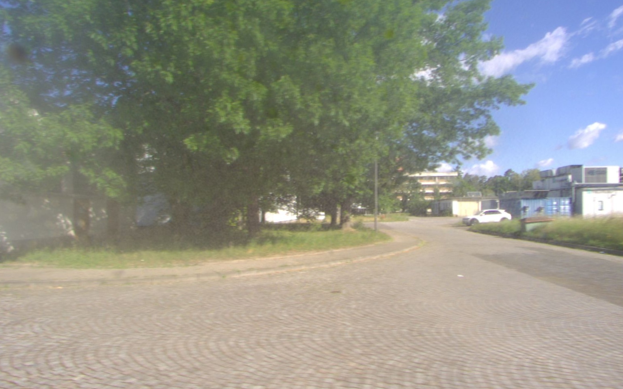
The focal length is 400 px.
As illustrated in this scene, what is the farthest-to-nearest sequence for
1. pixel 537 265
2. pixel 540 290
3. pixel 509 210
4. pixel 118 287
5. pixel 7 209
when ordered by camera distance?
1. pixel 509 210
2. pixel 7 209
3. pixel 537 265
4. pixel 118 287
5. pixel 540 290

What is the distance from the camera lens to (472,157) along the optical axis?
955 inches

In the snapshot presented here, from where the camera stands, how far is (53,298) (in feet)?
24.4

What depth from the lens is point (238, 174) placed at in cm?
1250

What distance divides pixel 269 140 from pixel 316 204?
16.6m

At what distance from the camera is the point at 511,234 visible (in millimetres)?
25101

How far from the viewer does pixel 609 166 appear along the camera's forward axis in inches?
1543

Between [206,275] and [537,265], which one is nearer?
[206,275]

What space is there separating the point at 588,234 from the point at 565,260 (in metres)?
7.38

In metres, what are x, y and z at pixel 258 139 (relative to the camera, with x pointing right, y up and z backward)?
(-1.31, 1.31, -10.00)

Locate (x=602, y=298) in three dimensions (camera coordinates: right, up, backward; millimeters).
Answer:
(5015, -1728, -6725)

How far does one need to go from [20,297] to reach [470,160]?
23.4 m

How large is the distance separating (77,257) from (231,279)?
473 centimetres

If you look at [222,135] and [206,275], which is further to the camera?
[222,135]

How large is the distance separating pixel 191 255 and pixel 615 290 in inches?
408

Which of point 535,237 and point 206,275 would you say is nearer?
point 206,275

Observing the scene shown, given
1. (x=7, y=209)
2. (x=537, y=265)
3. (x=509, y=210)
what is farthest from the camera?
(x=509, y=210)

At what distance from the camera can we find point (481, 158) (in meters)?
23.7

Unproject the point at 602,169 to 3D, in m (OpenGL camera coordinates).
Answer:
(28.83, 2.32, -39.19)

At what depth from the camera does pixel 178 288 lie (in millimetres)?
8330

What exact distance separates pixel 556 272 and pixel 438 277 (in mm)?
3197

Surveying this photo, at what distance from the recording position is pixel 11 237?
42.8 feet

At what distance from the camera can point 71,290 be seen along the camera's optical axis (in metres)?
8.24
